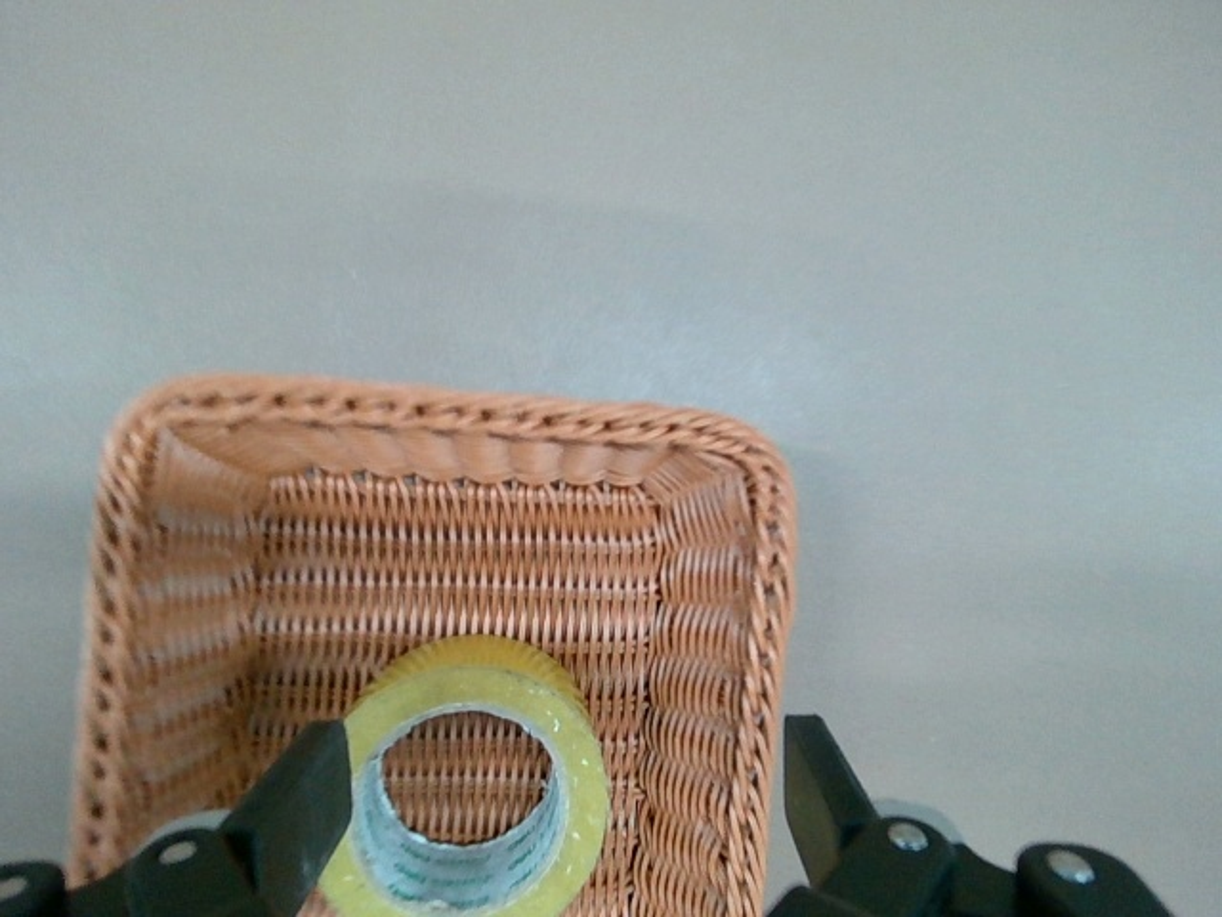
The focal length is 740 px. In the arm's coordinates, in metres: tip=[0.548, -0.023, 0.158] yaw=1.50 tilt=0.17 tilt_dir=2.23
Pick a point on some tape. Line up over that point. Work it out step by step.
Tape: pixel (470, 803)
Where the gripper would land: (541, 597)
Offset right in the image ≈ -0.033 m
Offset up in the image ≈ -0.091 m
Image right, in the arm's axes = (cos(yaw), sin(yaw)) = (cos(1.50), sin(1.50)) = (0.071, 0.997)
Image up, in the arm's axes = (-sin(yaw), cos(yaw)) = (-0.997, 0.071)
Move = offset right × image right + offset up × image up = -0.033 × (0.071, 0.997) + (-0.091) × (-0.997, 0.071) = (0.088, -0.039) m
Goal = tip + move = (0.548, -0.023) + (0.088, -0.039) = (0.636, -0.062) m
Distance to move = √(0.088² + (-0.039)²) = 0.096 m
Lined up before moving (within 0.02 m)? 0.096 ≥ 0.02, so no
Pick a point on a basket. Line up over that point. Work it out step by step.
Basket: pixel (716, 574)
Where the gripper would land: (541, 597)
Offset right in the image ≈ 0.070 m
Offset up in the image ≈ 0.012 m
Image right, in the arm's axes = (cos(yaw), sin(yaw)) = (cos(1.50), sin(1.50)) = (0.071, 0.997)
Image up, in the arm's axes = (-sin(yaw), cos(yaw)) = (-0.997, 0.071)
Move = offset right × image right + offset up × image up = 0.070 × (0.071, 0.997) + 0.012 × (-0.997, 0.071) = (-0.007, 0.071) m
Goal = tip + move = (0.548, -0.023) + (-0.007, 0.071) = (0.541, 0.048) m
Distance to move = √((-0.007)² + 0.071²) = 0.071 m
Lined up before moving (within 0.02 m)? 0.071 ≥ 0.02, so no
